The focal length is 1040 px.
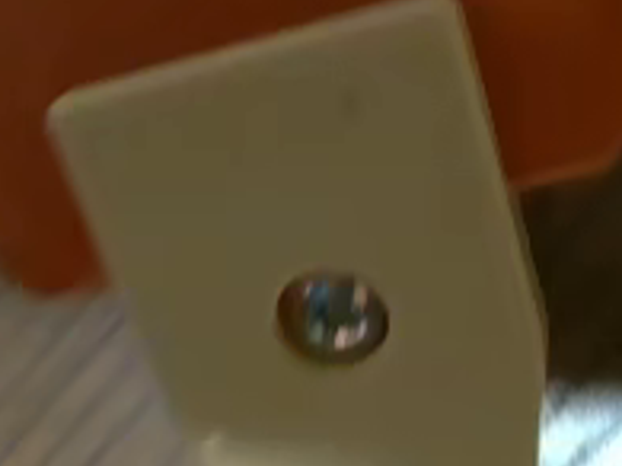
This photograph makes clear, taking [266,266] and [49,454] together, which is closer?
[266,266]

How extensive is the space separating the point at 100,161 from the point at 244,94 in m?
0.013

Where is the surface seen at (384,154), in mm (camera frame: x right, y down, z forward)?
(6, -6, 80)

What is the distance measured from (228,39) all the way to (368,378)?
0.030 m

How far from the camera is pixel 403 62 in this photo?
0.077 meters

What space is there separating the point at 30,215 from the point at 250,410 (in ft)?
0.085

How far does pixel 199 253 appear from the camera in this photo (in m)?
0.086

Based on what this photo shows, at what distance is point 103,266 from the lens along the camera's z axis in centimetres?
8.9

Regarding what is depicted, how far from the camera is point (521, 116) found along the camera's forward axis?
83 mm

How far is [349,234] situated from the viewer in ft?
0.272

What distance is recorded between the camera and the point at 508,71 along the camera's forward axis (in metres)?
0.082

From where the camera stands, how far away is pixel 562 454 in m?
0.107

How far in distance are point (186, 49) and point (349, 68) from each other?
0.015 metres

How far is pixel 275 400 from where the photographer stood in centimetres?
9.0

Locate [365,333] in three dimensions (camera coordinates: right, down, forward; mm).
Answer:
(5, 8, 86)

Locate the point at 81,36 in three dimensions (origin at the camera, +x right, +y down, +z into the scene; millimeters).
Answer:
(-19, -16, 87)

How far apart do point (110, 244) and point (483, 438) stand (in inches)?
1.38

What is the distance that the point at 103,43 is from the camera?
8.7 centimetres
